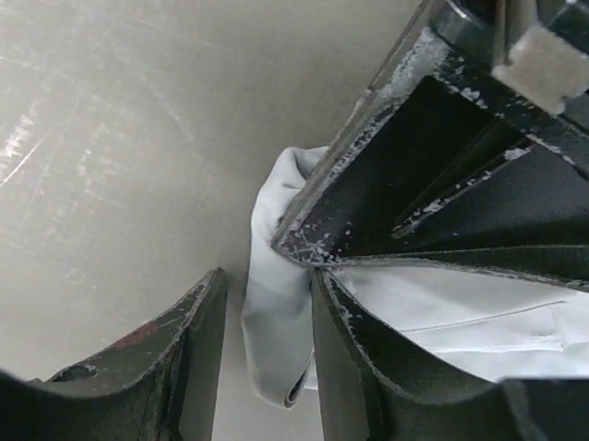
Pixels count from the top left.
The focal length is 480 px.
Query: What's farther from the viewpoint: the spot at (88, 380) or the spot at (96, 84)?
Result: the spot at (96, 84)
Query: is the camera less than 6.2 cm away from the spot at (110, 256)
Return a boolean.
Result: false
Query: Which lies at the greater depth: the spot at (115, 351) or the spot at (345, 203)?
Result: the spot at (345, 203)
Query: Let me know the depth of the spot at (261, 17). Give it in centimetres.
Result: 12.8 cm
